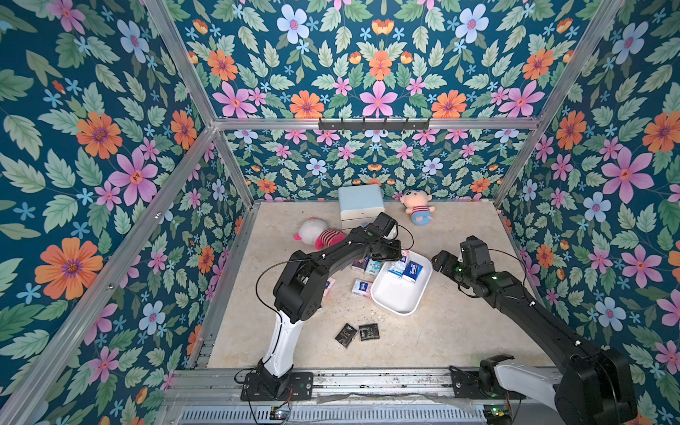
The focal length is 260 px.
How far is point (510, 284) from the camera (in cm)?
58.3
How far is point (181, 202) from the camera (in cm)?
82.4
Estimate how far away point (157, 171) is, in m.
0.725
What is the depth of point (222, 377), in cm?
78.0
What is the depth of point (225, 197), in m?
1.082
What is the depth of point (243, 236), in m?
1.148
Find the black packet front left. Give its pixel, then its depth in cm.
(347, 332), 83.0 cm
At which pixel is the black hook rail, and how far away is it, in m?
(342, 126), 0.939 m
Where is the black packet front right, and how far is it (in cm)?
(367, 332), 83.3 cm
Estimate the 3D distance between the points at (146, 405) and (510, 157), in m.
1.475
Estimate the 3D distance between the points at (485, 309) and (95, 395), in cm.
106.5
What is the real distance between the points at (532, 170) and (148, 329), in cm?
138.5
